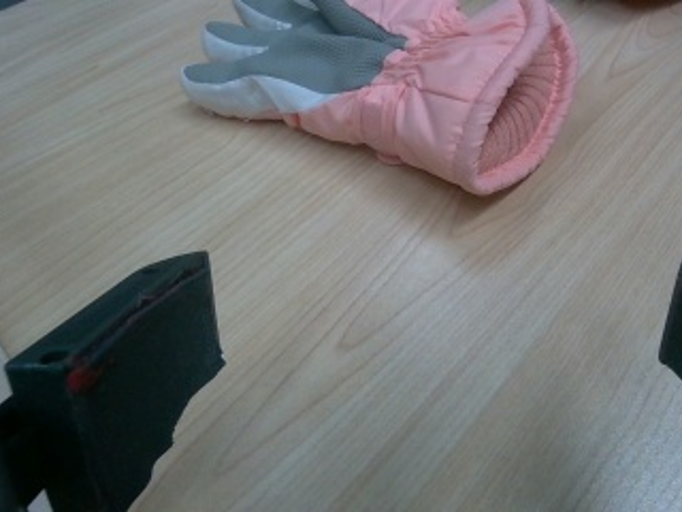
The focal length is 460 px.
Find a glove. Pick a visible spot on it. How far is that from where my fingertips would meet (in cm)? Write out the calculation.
Where the fingertips would meet: pixel (435, 287), depth ≈ 11.4 cm
Glove: pixel (416, 80), depth ≈ 17.8 cm
Forward = object depth - fingertip depth = 17.8 - 11.4 = 6.4 cm
Right of the fingertips ≈ -0.2 cm
Down from the fingertips ≈ -7.6 cm
Straight-line distance = √(forward² + right² + down²) = √(6.4² + (-0.2)² + (-7.6)²) = 9.9 cm
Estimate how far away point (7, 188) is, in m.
0.232
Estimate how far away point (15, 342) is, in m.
0.169
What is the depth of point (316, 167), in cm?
21.2
